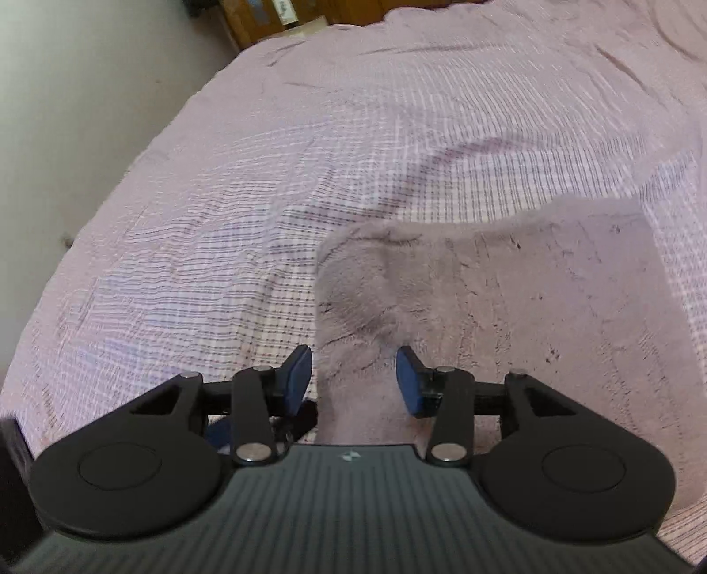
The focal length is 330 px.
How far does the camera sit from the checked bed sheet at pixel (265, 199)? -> 0.325 meters
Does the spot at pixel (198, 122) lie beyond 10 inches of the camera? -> yes
